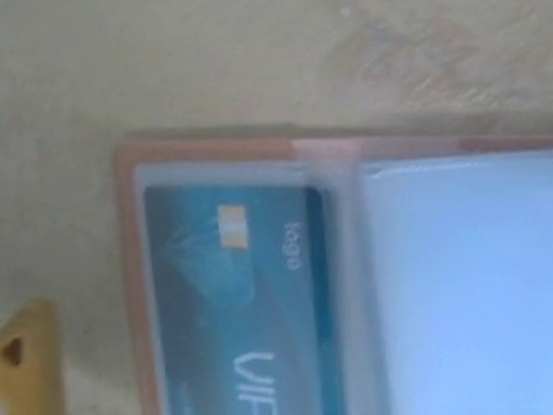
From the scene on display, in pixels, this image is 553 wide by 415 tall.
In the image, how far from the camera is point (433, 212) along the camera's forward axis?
0.529 ft

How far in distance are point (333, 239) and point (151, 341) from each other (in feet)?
0.251

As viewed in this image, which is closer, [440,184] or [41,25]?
[440,184]

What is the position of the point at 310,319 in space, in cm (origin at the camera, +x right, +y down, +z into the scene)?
(0.9, 2.8, 18.4)

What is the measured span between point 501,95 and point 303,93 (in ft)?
0.166

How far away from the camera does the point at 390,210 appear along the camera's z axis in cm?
16.7

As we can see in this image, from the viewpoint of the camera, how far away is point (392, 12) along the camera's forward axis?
0.544ft

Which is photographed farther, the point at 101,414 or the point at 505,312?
the point at 101,414

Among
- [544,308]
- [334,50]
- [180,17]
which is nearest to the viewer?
[544,308]

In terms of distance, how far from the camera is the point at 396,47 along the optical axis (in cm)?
16.7

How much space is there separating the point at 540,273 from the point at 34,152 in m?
0.158

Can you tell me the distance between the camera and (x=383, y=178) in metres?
0.167

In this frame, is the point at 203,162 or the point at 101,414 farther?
the point at 101,414

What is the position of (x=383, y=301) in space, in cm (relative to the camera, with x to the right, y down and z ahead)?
(2.6, 2.2, 17.2)

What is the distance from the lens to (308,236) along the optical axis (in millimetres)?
180

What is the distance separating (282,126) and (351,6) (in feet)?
0.116

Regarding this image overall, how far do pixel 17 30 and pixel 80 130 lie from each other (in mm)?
36

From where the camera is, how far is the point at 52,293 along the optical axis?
9.63 inches

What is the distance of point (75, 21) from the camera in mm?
217

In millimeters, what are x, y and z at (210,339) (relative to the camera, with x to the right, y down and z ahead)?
(-17, 36, 203)

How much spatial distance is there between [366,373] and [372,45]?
0.261 ft

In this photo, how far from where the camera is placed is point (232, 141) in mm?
196

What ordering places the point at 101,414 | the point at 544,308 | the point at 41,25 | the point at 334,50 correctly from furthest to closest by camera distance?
the point at 101,414, the point at 41,25, the point at 334,50, the point at 544,308
